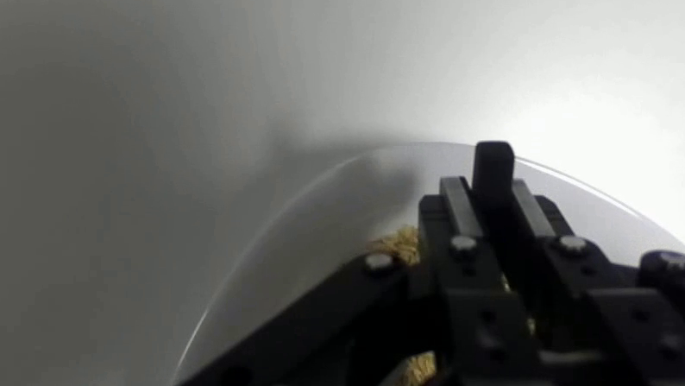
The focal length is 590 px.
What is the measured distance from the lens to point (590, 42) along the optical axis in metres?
0.241

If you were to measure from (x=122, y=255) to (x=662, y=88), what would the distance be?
0.232 metres

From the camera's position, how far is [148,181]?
0.765ft

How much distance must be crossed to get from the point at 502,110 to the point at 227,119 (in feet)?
0.367

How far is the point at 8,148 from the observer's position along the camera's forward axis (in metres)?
0.229

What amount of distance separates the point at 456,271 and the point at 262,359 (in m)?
0.041

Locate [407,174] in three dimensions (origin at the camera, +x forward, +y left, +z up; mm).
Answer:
(216, -24, 7)

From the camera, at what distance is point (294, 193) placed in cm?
23.7

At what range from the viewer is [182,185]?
0.768ft

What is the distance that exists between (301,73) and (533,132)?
0.325ft

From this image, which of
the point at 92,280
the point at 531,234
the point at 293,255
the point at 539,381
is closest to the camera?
the point at 539,381

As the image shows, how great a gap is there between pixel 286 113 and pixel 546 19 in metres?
0.115

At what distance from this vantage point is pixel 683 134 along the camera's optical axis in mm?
246

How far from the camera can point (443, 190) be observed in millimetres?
161

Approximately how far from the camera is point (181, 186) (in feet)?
0.768

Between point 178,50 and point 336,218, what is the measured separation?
0.297 feet

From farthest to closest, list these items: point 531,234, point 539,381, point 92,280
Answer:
point 92,280 > point 531,234 > point 539,381

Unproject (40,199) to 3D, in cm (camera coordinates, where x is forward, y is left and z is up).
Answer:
(23.1, 11.4, -0.2)

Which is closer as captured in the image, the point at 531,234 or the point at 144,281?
the point at 531,234

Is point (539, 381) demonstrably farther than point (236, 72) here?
No

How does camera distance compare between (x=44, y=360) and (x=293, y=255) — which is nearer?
(x=293, y=255)

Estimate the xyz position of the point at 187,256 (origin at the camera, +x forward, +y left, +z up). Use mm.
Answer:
(236, 60, -25)

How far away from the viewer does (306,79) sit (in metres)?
0.234
